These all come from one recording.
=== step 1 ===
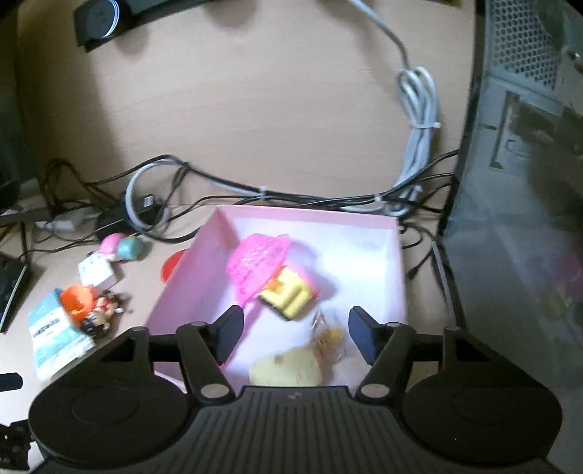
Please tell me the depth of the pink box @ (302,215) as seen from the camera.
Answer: 268 mm
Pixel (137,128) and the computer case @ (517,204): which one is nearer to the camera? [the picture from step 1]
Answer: The computer case @ (517,204)
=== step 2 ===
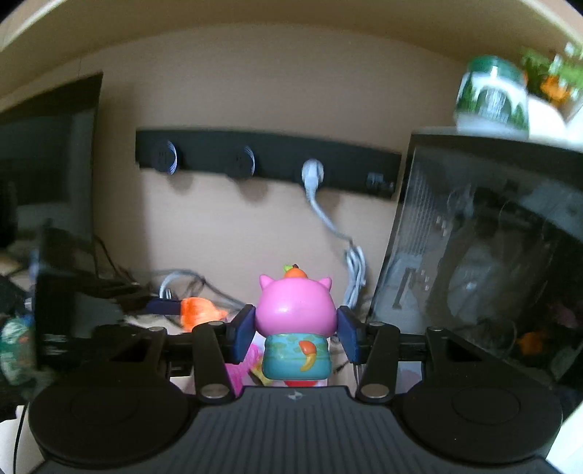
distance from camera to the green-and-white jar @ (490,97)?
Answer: 159 mm
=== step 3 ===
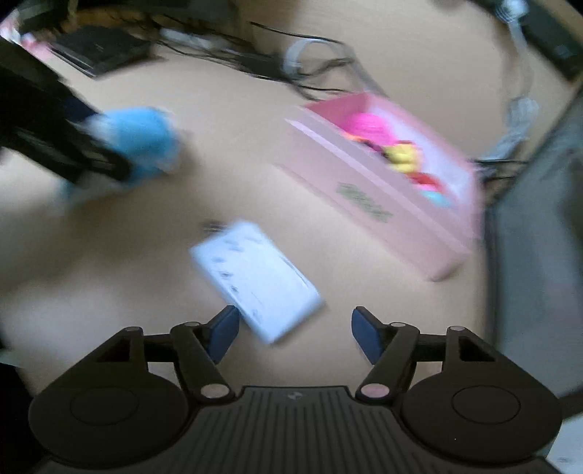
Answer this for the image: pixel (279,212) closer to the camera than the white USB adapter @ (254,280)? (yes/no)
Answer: No
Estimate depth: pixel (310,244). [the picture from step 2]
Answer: 489 mm
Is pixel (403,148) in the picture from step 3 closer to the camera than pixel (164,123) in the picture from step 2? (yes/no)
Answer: Yes
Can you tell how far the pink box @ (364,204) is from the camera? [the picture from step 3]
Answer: 238 mm
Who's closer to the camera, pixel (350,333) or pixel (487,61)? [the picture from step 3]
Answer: Pixel (350,333)
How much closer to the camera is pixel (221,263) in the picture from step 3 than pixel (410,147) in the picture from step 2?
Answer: 146 mm
